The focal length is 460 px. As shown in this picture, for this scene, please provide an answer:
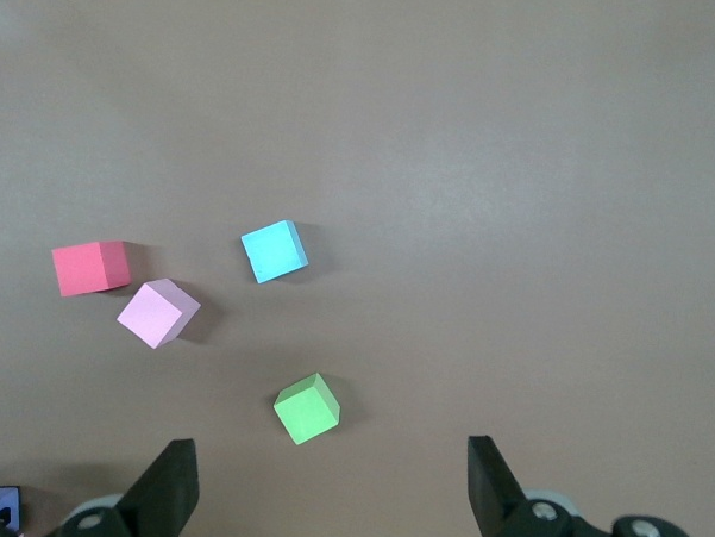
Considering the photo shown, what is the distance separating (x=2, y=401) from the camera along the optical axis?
0.643 metres

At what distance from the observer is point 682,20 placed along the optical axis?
585 millimetres

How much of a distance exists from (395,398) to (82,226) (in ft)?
1.586

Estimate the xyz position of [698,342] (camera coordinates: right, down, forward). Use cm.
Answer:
(46.7, 10.1, 61.4)

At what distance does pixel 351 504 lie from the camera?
0.644 meters

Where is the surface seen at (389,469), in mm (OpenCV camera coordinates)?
(45, 282, 639)

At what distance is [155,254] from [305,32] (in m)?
0.352

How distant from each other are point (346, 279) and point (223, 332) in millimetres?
184

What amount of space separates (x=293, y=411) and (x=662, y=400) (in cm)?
50.4

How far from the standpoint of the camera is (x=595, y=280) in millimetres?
612

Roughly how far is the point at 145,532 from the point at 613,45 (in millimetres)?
706

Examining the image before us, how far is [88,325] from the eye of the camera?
632 millimetres

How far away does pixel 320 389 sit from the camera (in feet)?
1.937

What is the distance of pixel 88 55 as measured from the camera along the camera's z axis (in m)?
0.605

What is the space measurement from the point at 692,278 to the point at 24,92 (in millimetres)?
924

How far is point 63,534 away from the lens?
100 millimetres

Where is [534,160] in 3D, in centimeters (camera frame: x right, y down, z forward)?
(23.4, -14.2, 60.3)

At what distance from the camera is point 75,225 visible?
62.2 cm
